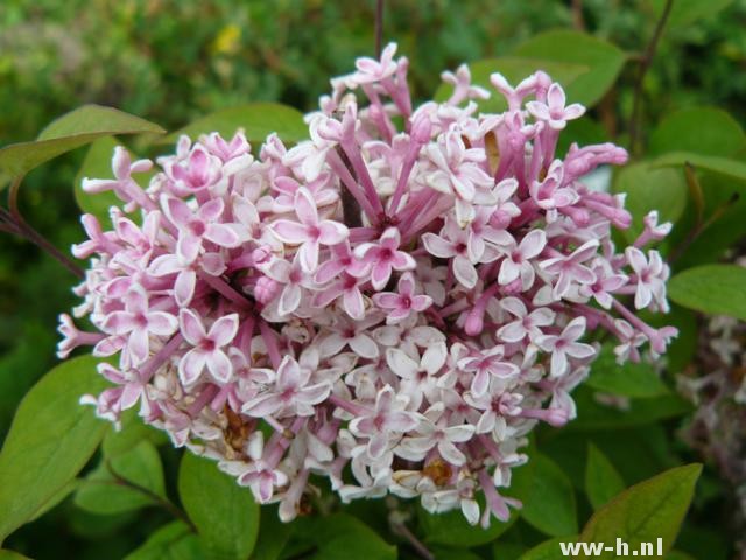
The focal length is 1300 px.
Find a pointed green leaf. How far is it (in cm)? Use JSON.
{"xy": [512, 76], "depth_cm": 21.8}
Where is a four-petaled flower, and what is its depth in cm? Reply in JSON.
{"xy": [289, 392], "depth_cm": 17.6}
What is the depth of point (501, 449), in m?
0.188
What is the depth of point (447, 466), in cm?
18.4
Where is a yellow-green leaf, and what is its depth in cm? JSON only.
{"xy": [250, 124], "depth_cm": 21.9}
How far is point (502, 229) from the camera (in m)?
0.176
